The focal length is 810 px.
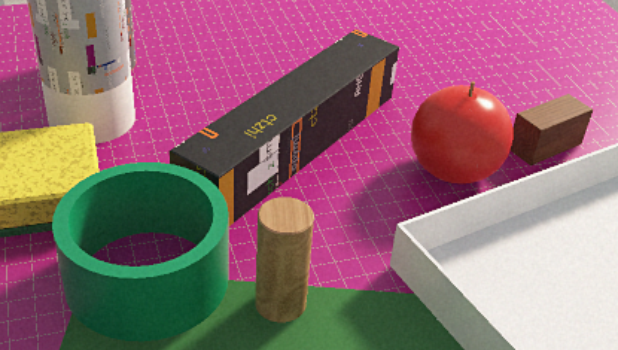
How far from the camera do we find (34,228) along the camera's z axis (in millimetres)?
478

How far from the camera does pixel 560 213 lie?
521 mm

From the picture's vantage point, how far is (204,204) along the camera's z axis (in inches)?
17.81

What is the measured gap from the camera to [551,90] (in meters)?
0.645

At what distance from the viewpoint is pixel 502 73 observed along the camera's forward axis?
0.660 m

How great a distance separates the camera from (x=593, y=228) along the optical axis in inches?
20.15

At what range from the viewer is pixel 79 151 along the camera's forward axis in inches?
19.74

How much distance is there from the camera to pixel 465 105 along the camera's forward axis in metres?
0.510

